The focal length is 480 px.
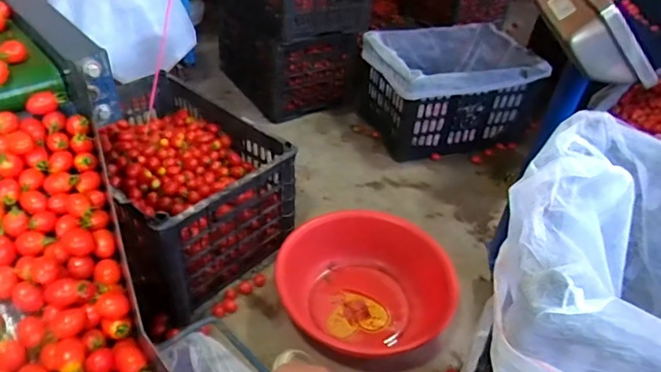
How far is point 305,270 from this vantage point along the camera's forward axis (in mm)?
1094

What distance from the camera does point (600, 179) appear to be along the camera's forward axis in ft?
1.718

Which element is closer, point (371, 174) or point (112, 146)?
point (112, 146)

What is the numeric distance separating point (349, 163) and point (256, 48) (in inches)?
19.40

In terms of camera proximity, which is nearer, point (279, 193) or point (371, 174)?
point (279, 193)

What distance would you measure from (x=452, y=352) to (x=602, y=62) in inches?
23.48

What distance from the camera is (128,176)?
0.998 meters

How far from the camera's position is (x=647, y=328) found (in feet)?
1.213

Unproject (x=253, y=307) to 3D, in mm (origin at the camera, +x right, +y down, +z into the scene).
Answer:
(-166, 262, 1034)

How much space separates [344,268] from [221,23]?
3.542 ft

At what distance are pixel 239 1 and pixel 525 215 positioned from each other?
1383 millimetres

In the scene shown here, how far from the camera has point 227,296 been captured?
1045mm

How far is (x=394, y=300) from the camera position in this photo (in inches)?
42.01

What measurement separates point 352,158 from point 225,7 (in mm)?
708

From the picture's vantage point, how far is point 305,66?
1.531m

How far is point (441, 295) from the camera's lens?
3.422ft

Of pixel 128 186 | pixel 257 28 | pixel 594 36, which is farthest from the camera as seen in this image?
pixel 257 28

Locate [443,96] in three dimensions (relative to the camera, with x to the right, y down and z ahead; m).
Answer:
(0.324, -0.256, 1.381)

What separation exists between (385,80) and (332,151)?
275 millimetres

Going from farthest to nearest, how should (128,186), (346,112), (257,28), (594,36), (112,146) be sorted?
(346,112)
(257,28)
(112,146)
(128,186)
(594,36)

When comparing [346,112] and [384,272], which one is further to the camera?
[346,112]

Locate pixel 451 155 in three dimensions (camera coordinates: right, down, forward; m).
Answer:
(0.379, -0.097, 1.503)

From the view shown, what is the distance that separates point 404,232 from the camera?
1073 millimetres
